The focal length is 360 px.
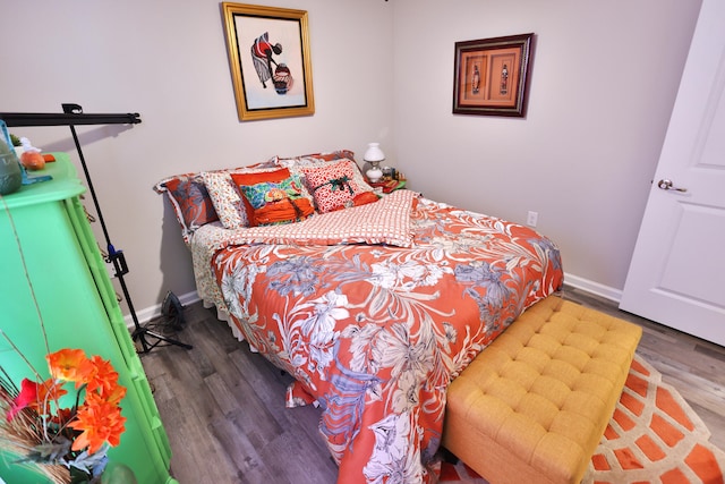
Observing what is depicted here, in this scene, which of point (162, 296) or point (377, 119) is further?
point (377, 119)

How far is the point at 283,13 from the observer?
259cm

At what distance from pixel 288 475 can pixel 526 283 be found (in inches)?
52.0

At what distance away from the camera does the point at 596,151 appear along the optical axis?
2361mm

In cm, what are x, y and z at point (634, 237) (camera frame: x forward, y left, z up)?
(232, -177, 3)

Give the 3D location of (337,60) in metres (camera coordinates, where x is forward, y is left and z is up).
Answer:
(3.01, 0.21, 1.53)

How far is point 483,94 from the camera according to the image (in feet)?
9.25

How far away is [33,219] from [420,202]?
2100mm

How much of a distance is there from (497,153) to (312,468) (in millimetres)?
2526

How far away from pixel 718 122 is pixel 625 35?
73 centimetres

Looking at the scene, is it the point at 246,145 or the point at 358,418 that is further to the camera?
the point at 246,145

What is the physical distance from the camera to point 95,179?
2154 mm

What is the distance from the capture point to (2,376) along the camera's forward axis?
87cm

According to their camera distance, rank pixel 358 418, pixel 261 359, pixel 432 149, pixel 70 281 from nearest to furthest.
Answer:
pixel 70 281, pixel 358 418, pixel 261 359, pixel 432 149

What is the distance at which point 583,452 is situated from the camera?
3.51 ft

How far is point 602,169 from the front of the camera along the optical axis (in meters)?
2.37

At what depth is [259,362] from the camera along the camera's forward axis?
207 centimetres

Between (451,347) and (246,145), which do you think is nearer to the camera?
(451,347)

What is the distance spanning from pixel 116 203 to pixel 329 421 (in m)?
1.95

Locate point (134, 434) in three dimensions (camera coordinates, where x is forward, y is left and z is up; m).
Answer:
(1.10, 0.70, -0.59)

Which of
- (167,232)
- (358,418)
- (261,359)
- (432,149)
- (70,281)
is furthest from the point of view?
(432,149)

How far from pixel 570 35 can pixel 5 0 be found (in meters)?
3.13

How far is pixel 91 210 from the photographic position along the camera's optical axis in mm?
2170
